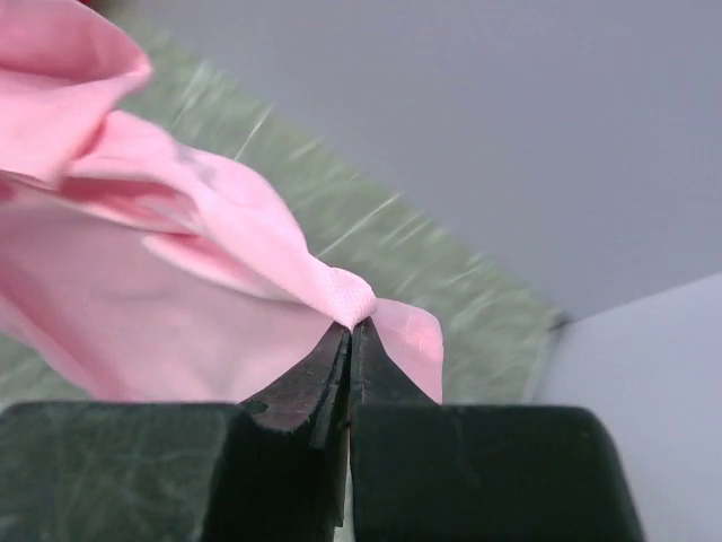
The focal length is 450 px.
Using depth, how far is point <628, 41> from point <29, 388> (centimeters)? about 69.2 centimeters
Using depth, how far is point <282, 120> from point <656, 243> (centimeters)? about 55.0 centimeters
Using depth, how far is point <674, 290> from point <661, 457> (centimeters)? about 22.9 centimeters
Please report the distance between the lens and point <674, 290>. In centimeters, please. about 56.9 centimeters
